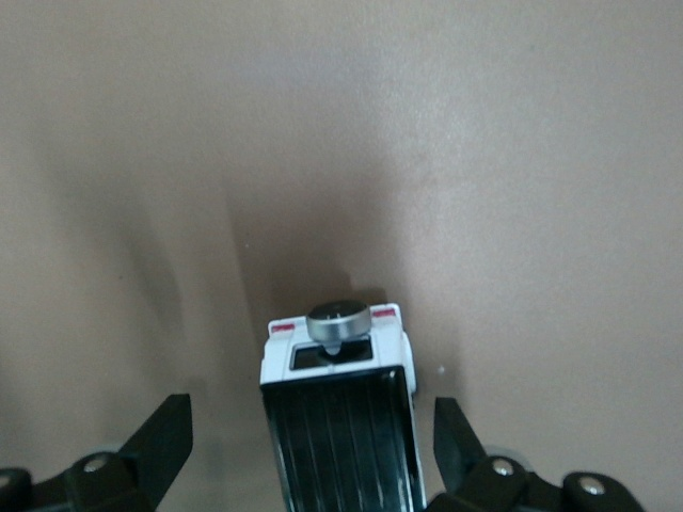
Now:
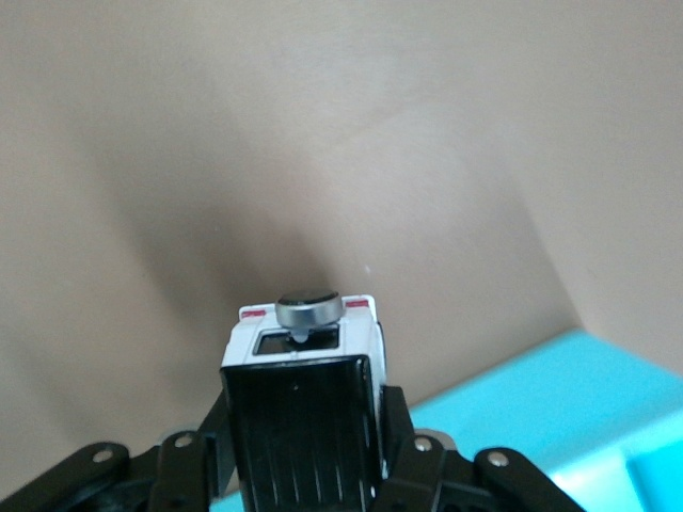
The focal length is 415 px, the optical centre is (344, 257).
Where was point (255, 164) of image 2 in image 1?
[337, 170]
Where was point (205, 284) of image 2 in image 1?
[206, 316]
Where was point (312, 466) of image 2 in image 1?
moved
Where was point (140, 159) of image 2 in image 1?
[173, 110]
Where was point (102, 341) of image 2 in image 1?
[32, 351]
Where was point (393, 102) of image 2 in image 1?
[565, 145]
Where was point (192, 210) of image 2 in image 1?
[223, 207]
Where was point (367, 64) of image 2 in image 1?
[548, 78]
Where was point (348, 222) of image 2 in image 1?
[440, 294]
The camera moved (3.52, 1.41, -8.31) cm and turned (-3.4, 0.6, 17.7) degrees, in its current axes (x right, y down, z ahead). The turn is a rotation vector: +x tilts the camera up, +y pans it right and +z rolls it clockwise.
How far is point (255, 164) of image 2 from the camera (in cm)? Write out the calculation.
Match in image 1: (337, 170)
Lens distortion: small
Corrected for the turn = (337, 170) rotated by (3.4, -0.6, -17.7) degrees = (302, 151)
Shift in x = 302 - 255 = 47 px
Pixels from centre = 302 - 344 = -42 px
Depth = (focal length · move right - pixels from centre · move ahead) / shift = (415 · 3.52 - (-42) · (-8.31)) / 47 = (1460.8 - 349.02) / 47 = 1111.78 / 47 = 23.7 cm
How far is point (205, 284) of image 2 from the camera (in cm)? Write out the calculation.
Match in image 1: (206, 316)
Lens distortion: small
Corrected for the turn = (206, 316) rotated by (3.4, -0.6, -17.7) degrees = (223, 331)
Shift in y = 331 - 284 = 47 px
Pixels from centre = 331 - 257 = 74 px
Depth = (focal length · move down - pixels from centre · move ahead) / shift = (415 · 1.41 - 74 · (-8.31)) / 47 = (585.15 - (-614.94)) / 47 = 1200.09 / 47 = 25.5 cm
